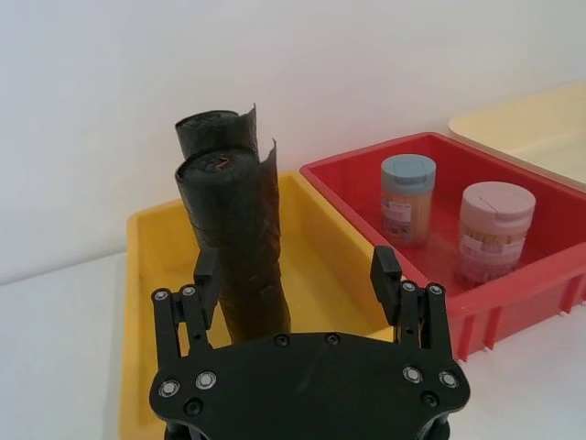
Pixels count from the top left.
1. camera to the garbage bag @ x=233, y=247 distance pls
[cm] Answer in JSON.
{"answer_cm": 19.3}
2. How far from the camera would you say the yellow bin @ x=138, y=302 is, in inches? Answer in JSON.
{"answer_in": 10.0}
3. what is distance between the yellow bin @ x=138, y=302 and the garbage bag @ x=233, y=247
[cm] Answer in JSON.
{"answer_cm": 10.7}
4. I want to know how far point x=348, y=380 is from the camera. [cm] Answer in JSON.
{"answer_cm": 9.9}
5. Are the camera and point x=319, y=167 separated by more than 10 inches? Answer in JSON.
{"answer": true}
